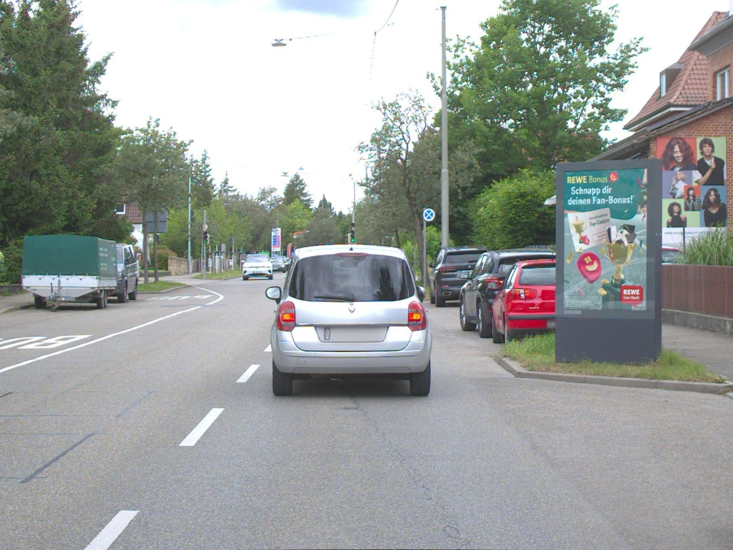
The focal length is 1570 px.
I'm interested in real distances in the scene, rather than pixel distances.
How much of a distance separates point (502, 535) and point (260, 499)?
176 centimetres

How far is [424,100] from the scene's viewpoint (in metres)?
61.7

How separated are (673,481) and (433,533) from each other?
2.75m

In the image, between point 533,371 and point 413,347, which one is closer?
point 413,347

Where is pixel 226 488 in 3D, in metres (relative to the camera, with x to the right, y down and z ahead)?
(-0.89, 1.34, 9.94)

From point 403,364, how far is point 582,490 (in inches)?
212

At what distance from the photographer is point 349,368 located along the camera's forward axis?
15.3 metres

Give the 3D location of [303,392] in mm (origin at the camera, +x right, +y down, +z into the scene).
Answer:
(-655, 1212, 16287)

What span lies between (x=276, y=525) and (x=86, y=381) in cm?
996

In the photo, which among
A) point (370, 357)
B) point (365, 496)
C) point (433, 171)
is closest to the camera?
point (365, 496)

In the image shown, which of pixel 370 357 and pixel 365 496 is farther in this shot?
pixel 370 357

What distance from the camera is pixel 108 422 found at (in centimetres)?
1378

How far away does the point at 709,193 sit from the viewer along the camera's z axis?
4458 cm

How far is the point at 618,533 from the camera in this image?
27.6 feet

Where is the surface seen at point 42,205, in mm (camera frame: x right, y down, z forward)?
(-12642, -2712, 61326)

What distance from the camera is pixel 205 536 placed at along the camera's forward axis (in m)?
8.32

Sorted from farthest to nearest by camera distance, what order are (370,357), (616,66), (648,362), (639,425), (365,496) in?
(616,66) > (648,362) > (370,357) > (639,425) > (365,496)

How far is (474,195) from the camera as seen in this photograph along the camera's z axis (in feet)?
225

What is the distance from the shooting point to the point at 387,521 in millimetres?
8850

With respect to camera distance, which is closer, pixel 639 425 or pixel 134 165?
pixel 639 425

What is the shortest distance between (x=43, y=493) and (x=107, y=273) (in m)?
35.1

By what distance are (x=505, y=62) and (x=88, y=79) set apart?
1752 cm

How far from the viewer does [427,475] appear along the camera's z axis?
10.7m
